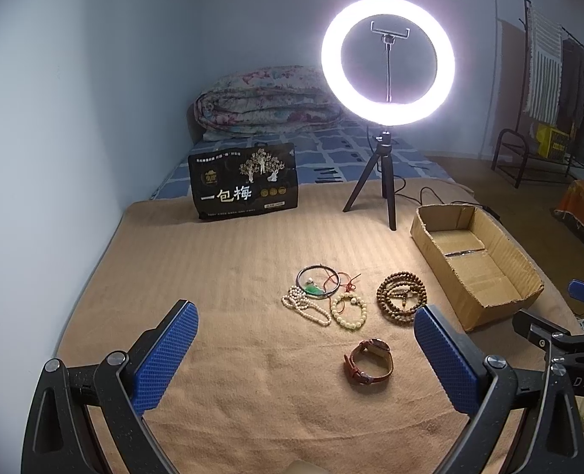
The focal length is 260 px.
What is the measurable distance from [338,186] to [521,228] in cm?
116.4

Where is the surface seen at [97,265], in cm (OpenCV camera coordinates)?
(-44.2, 6.8, 47.2)

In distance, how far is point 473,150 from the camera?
5.748 ft

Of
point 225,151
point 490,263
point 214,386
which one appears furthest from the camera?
point 225,151

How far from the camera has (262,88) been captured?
1034mm

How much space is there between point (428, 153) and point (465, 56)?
894 mm

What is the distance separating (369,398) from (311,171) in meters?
0.676

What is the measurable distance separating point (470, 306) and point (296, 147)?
88.0cm

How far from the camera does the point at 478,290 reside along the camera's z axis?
36.0cm

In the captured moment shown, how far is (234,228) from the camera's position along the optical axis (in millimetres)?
556

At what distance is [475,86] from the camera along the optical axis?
141.1 centimetres

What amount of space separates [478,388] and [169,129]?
110.4 cm

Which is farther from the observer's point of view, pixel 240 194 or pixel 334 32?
pixel 240 194

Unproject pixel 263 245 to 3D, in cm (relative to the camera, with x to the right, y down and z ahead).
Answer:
(-5.5, 1.6, 50.4)

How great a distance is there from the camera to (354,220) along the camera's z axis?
560mm

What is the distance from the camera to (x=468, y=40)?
118.2cm

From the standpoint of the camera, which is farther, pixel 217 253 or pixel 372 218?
pixel 372 218

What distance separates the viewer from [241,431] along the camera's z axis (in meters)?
0.235

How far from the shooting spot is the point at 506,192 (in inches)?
51.71

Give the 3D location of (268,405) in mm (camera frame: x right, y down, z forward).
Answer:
(-30, 200, 263)

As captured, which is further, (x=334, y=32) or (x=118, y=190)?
(x=118, y=190)

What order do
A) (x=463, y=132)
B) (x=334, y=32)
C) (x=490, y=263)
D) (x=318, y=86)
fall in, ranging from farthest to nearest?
1. (x=463, y=132)
2. (x=318, y=86)
3. (x=490, y=263)
4. (x=334, y=32)

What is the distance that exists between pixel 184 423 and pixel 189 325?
0.245 meters
